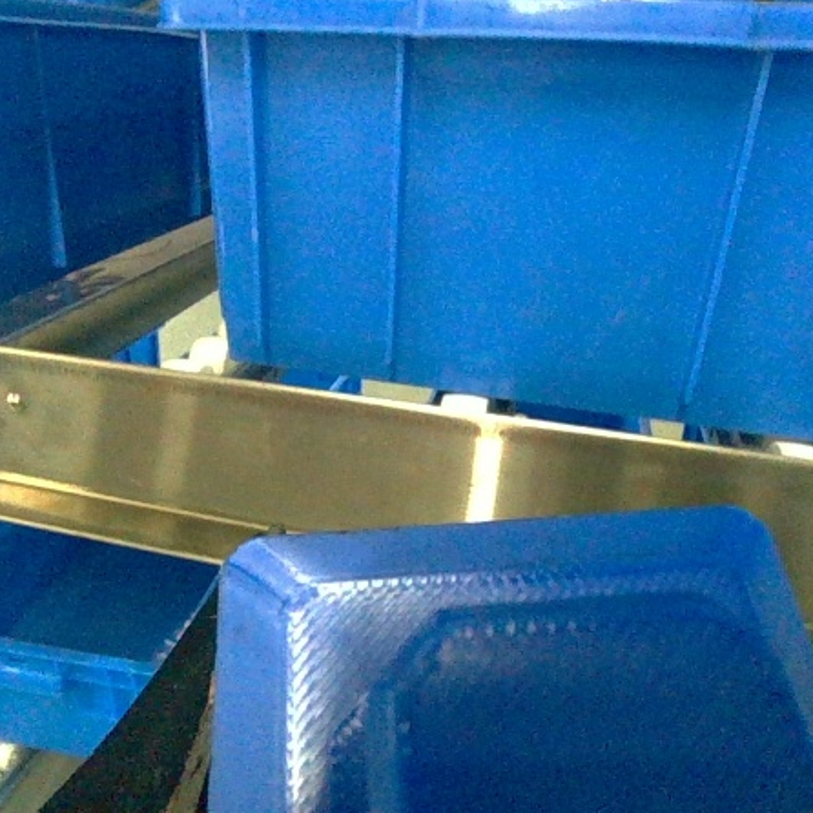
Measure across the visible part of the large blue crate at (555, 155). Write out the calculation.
Actual span ≈ 17.0 cm
Edges: (551, 402), (559, 0)
Apparent span = √((559 − 551)² + (402 − 0)²) = 402 px
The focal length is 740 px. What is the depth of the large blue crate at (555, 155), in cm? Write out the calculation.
Distance = focal length × actual span / apparent span = 740 × 17.0 / 402 = 31.3 cm
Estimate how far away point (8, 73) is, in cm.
38.5
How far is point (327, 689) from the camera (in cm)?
6.2
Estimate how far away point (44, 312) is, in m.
0.42
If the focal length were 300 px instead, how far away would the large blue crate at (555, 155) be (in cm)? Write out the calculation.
Distance = focal length × actual span / apparent span = 300 × 17.0 / 402 = 12.7 cm
